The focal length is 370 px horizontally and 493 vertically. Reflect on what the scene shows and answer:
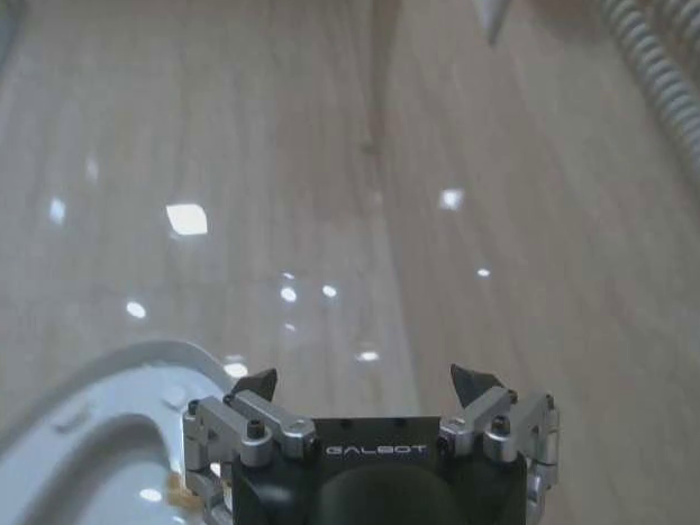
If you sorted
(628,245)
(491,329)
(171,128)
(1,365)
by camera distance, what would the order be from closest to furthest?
(628,245)
(491,329)
(1,365)
(171,128)

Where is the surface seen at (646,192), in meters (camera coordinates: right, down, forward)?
(0.211, -0.037, 0.252)

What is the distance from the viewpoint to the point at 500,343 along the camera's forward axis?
0.451 m

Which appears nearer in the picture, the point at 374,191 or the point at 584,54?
the point at 584,54

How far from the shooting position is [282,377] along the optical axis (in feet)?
2.555

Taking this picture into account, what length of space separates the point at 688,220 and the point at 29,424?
2.225 ft

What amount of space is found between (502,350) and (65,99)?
1180 millimetres

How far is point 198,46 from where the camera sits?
3.647ft

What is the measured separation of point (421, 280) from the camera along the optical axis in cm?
71.5

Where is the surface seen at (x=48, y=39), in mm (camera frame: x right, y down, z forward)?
(-880, -488, 1058)

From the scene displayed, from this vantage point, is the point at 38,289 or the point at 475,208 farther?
the point at 38,289

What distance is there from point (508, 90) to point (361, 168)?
0.628 meters

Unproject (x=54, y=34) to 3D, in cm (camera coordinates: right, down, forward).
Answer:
(-87.1, -50.5, 106.7)

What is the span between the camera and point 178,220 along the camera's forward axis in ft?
2.914

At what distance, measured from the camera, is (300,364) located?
796 mm

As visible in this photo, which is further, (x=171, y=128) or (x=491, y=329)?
(x=171, y=128)

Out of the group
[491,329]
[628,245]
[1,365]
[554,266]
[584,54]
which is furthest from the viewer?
[1,365]

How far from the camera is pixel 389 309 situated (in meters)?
0.864

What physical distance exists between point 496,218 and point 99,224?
0.883 metres

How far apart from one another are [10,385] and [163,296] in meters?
0.306

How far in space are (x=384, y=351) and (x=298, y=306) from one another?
0.708 ft

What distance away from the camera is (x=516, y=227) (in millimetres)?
408

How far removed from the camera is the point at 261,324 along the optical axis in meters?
0.828
